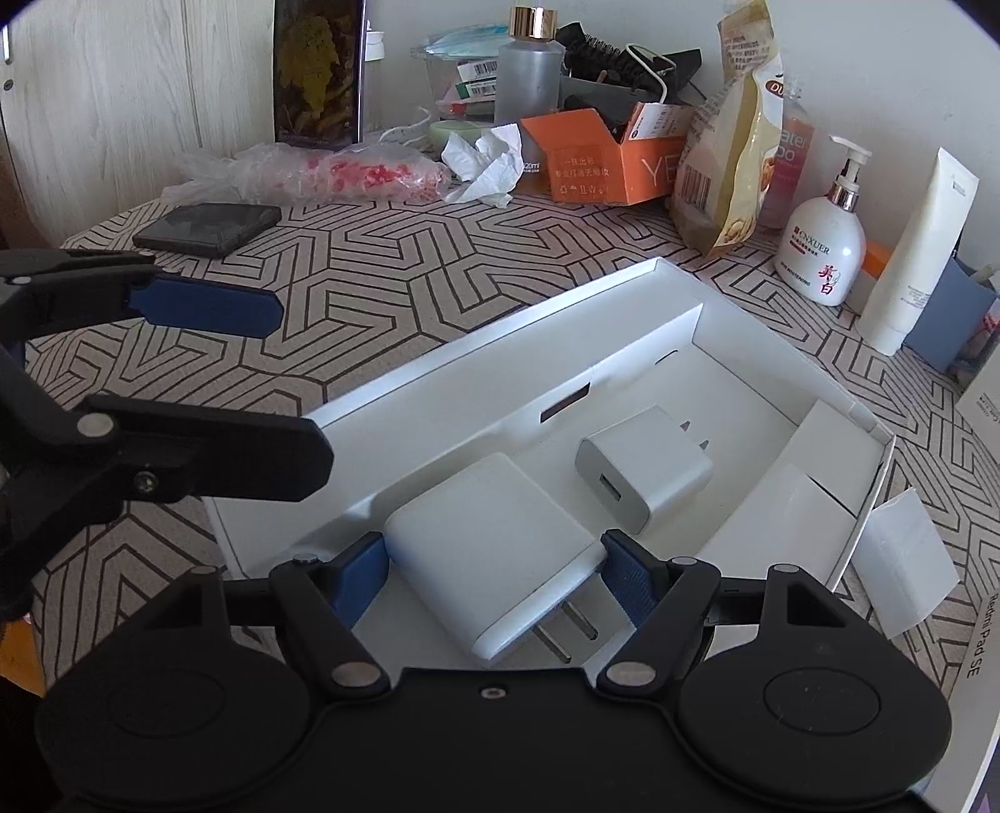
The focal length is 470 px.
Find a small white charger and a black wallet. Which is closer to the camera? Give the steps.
Small white charger: pixel (644, 473), depth ≈ 16.6 cm
Black wallet: pixel (207, 229), depth ≈ 32.4 cm
Comparison: 16.6 < 32.4
Closer to the camera: small white charger
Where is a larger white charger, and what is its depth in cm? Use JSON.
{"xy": [494, 557], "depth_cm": 12.5}
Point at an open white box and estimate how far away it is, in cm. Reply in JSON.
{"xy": [500, 351], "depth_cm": 19.4}
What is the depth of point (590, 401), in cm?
20.7
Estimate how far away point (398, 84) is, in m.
0.68
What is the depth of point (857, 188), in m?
0.25
